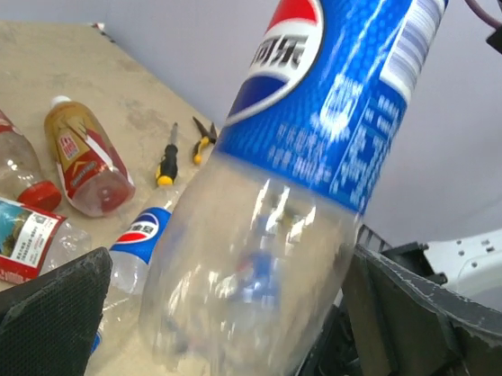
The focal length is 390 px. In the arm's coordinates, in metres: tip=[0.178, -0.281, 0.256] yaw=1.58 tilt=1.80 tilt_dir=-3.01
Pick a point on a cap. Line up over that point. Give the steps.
Cap: pixel (40, 196)
Where the gripper would land: (230, 252)
Offset right in the picture ≈ -0.123 m
Offset up in the picture ≈ 0.207 m
Picture right, in the arm's axes = (cos(yaw), sin(yaw)) = (cos(1.58), sin(1.58)) = (-0.009, 1.000)
Picture up, in the arm's axes = (-sin(yaw), cos(yaw)) = (-1.000, -0.009)
Move = offset right × picture right + offset up × picture up = -0.123 × (-0.009, 1.000) + 0.207 × (-1.000, -0.009) = (-0.206, -0.125) m
New position = tip + move = (0.178, -0.281) + (-0.206, -0.125) = (-0.028, -0.406) m
Length of the move = √((-0.206)² + (-0.125)²) = 0.241 m
Lined up to begin with (within 0.02 m)? 0.241 ≥ 0.02, so no
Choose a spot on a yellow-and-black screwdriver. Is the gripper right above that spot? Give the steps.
Yellow-and-black screwdriver: pixel (167, 166)
Where the gripper would land: (230, 252)
Offset right in the picture ≈ -0.013 m
Offset up in the picture ≈ 0.365 m
Picture right, in the arm's axes = (cos(yaw), sin(yaw)) = (cos(1.58), sin(1.58)) = (-0.009, 1.000)
Picture up, in the arm's axes = (-sin(yaw), cos(yaw)) = (-1.000, -0.009)
Move = offset right × picture right + offset up × picture up = -0.013 × (-0.009, 1.000) + 0.365 × (-1.000, -0.009) = (-0.365, -0.016) m
New position = tip + move = (0.178, -0.281) + (-0.365, -0.016) = (-0.187, -0.297) m
Length of the move = √((-0.365)² + (-0.016)²) = 0.365 m
Lined up (within 0.02 m)? 0.365 ≥ 0.02, so no
